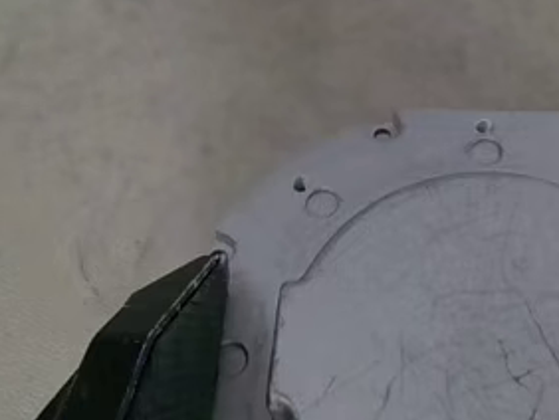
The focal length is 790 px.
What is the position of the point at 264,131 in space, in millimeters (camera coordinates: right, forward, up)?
(-3, 176, 18)

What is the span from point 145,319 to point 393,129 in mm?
48

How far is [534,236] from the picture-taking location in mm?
100

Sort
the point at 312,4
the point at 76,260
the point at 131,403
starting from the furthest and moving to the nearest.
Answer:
the point at 312,4 → the point at 76,260 → the point at 131,403

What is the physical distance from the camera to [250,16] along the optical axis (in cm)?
19.7

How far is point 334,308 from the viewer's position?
99 mm

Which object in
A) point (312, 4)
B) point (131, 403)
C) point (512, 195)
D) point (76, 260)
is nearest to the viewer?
point (131, 403)

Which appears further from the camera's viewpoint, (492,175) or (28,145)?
(28,145)

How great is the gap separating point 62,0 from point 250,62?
55mm

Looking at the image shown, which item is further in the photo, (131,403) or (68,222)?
(68,222)

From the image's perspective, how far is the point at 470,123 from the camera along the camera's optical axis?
11.4cm

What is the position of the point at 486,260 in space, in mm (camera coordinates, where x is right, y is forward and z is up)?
(27, 99, -7)

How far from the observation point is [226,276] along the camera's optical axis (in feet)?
0.348

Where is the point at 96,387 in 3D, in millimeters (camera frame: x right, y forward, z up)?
(-17, 77, -16)

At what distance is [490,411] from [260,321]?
0.102ft

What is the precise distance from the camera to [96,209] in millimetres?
169

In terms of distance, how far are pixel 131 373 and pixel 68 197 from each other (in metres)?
0.100

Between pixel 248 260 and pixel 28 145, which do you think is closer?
pixel 248 260

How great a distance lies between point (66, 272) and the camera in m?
0.161

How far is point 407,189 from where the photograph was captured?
0.108 metres

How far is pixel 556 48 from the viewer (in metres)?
0.180

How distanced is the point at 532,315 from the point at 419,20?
0.373ft
